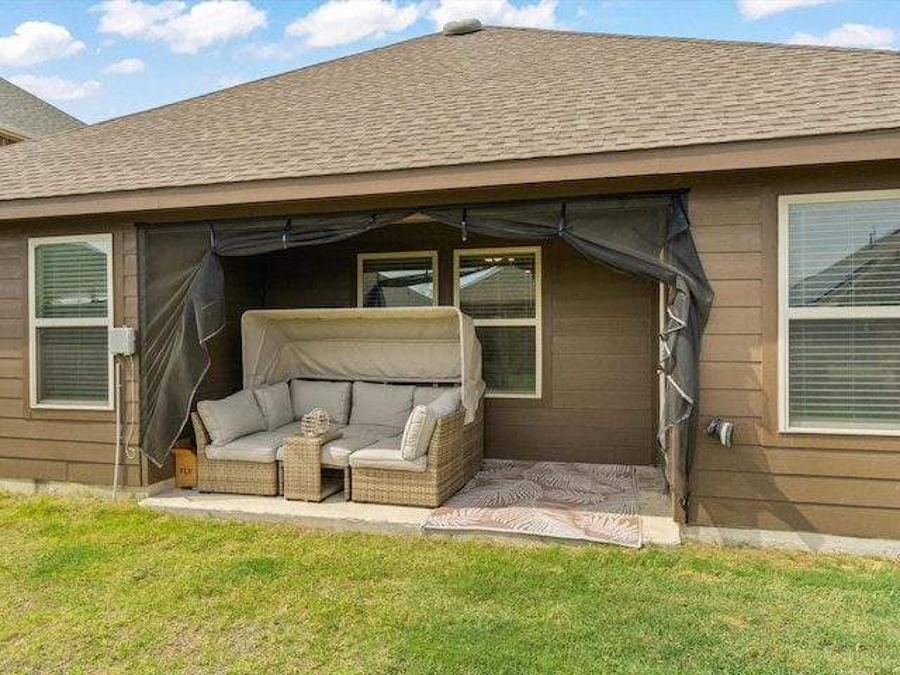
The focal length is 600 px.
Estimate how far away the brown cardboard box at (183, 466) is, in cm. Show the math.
Endpoints: (183, 447), (188, 489)
Physical span ~ 33.4 cm
Apparent span = sqrt((188 - 183)**2 + (489 - 447)**2) = 42 px
Distance from the camera = focal length * physical span / apparent span = 600 * 33.4 / 42 = 477.1 cm
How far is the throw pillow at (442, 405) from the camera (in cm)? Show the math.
Endpoints: (434, 413), (460, 390)
Physical span ~ 26.8 cm
Apparent span = sqrt((460 - 434)**2 + (413 - 390)**2) = 35 px
Distance from the camera = focal length * physical span / apparent span = 600 * 26.8 / 35 = 459.4 cm
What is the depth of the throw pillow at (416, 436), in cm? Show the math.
Endpoints: (426, 405), (408, 460)
Physical span ~ 40.0 cm
Apparent span = sqrt((426 - 408)**2 + (460 - 405)**2) = 58 px
Distance from the camera = focal length * physical span / apparent span = 600 * 40.0 / 58 = 413.8 cm
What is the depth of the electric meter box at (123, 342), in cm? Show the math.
Endpoints: (124, 325), (124, 356)
Physical span ~ 22.8 cm
Apparent span = 356 - 325 = 31 px
Distance from the camera = focal length * physical span / apparent span = 600 * 22.8 / 31 = 441.3 cm
